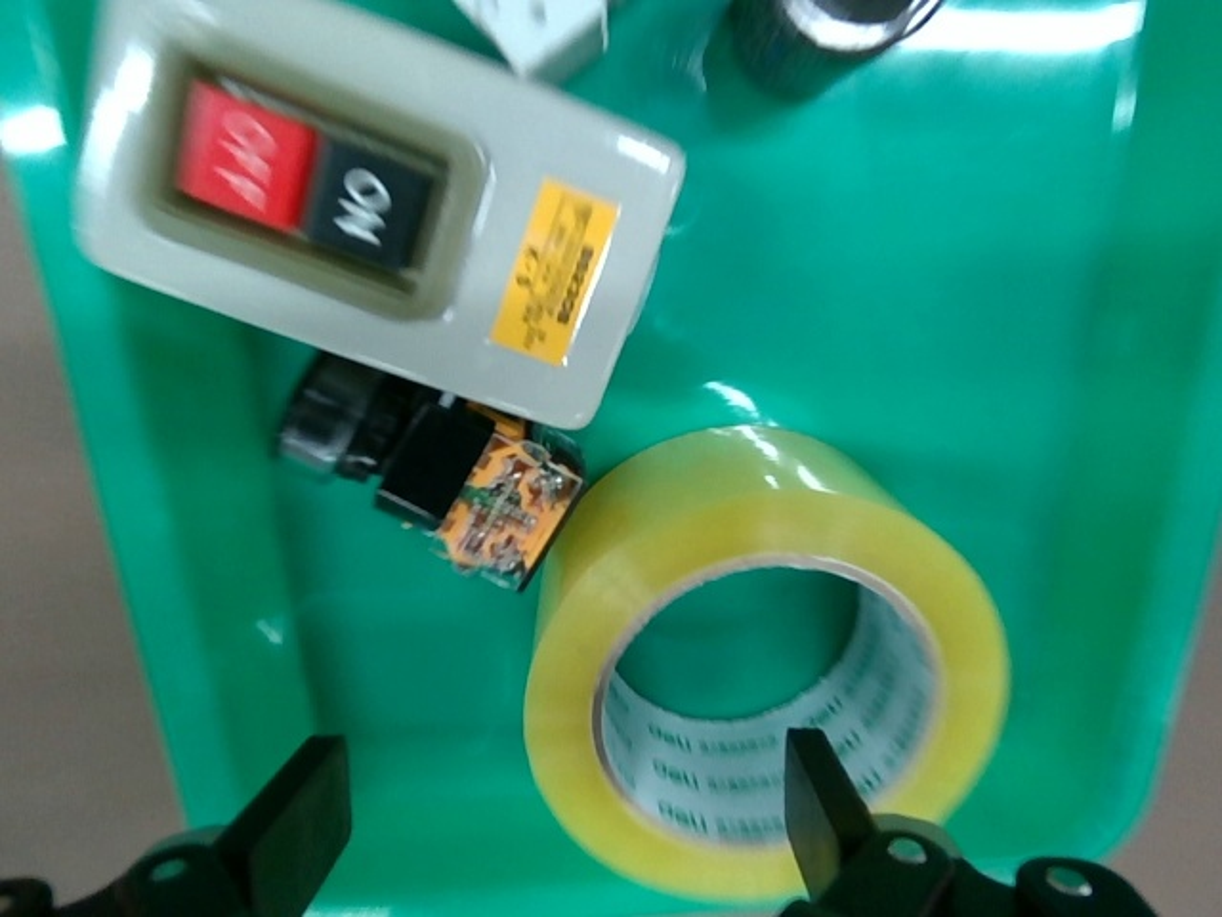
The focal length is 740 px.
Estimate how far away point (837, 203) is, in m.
0.172
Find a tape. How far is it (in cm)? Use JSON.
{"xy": [673, 797], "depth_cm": 19.3}
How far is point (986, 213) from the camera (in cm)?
17.5
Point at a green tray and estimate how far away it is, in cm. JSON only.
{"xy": [940, 268], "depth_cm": 17.9}
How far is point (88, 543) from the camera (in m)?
0.195
